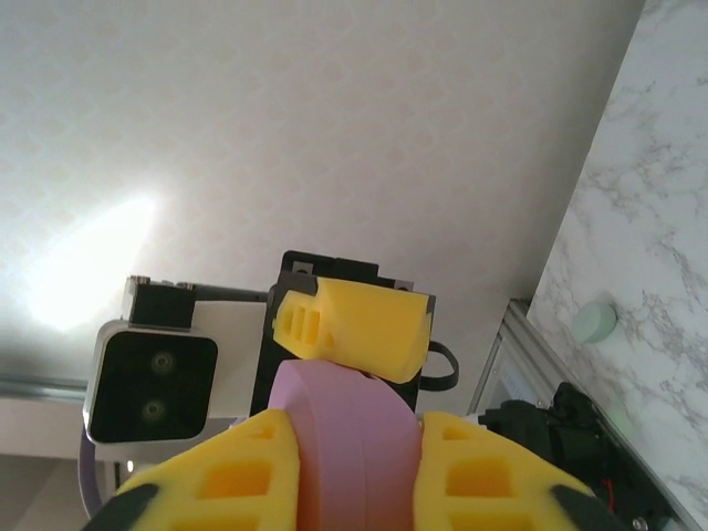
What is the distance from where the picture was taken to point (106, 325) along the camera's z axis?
0.164m

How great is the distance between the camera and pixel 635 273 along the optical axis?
0.504 meters

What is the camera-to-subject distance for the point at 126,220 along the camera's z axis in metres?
0.659

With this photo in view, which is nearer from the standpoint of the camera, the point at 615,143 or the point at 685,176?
the point at 685,176

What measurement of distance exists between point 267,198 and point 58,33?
0.331 metres

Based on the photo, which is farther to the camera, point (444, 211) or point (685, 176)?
point (444, 211)

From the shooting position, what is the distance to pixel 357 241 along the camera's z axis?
0.712 m

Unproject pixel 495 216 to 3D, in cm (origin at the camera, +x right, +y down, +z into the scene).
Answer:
(23.2, -8.7, 72.0)

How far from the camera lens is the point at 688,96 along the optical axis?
1.523 feet

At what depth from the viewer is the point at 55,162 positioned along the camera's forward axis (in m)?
0.614

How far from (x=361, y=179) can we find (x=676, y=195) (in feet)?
1.305

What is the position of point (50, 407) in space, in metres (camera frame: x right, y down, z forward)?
(-0.561, 0.256, 0.799)

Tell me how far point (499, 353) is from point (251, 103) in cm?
59.5

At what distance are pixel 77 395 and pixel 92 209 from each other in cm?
35.6

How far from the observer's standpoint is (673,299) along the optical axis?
44.9 centimetres

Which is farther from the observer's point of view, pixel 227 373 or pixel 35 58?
pixel 35 58

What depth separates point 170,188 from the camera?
0.645 metres
